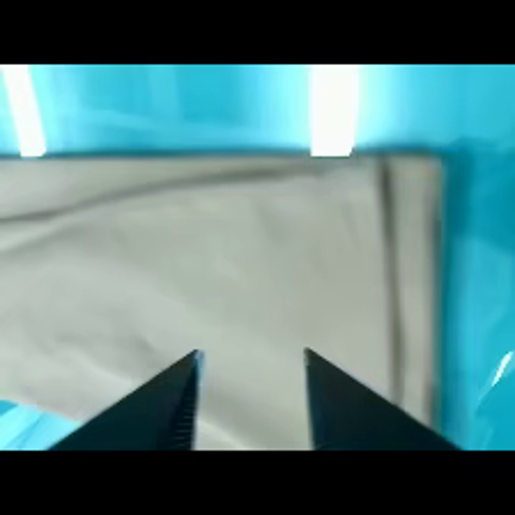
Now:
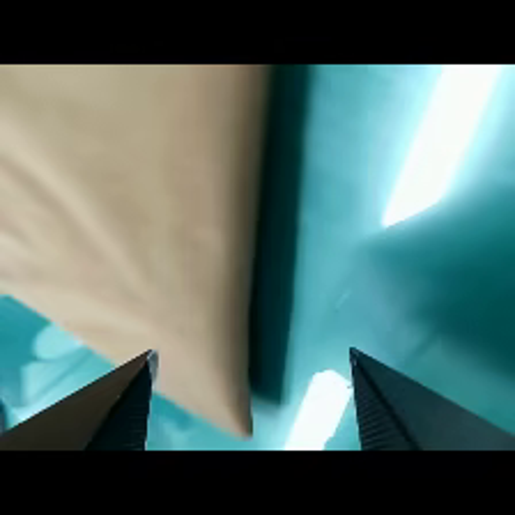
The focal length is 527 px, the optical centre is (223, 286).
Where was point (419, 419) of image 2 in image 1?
on the gripper
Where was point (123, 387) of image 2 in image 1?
on the gripper
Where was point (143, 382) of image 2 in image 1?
on the gripper
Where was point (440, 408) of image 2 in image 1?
on the gripper
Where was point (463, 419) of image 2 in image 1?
on the gripper
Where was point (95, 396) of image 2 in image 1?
on the gripper
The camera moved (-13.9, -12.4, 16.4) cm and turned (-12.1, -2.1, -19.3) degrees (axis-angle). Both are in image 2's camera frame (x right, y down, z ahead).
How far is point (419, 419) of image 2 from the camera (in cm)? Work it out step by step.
Match in image 1: it moves with the camera, so can't triangulate
Depth by eye ≈ 12.1 cm
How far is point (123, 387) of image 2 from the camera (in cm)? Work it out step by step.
Match in image 1: it moves with the camera, so can't triangulate
Depth by eye ≈ 13.6 cm
